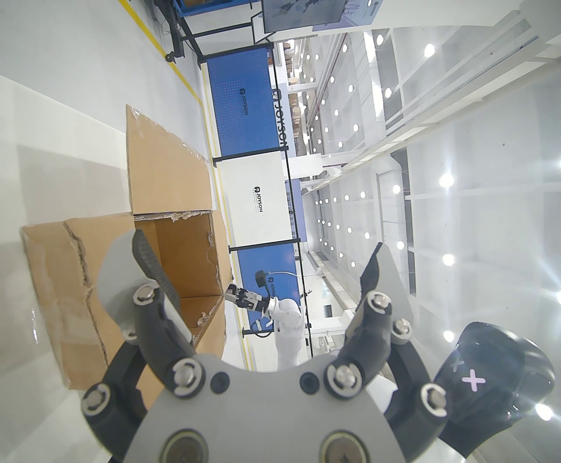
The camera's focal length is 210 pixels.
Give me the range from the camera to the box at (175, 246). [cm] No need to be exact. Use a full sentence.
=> The z-distance from the camera to the box at (175, 246) is 54 cm.
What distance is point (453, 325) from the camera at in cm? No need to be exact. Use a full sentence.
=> From the viewpoint of this photo, point (453, 325) is 406 cm away.
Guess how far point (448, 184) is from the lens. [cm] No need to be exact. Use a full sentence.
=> The distance between the camera and point (448, 184) comes out to 390 cm.
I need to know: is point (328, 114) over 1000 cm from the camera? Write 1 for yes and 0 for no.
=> 0
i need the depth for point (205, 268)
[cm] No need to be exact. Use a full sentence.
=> The image puts point (205, 268) at a depth of 55 cm.
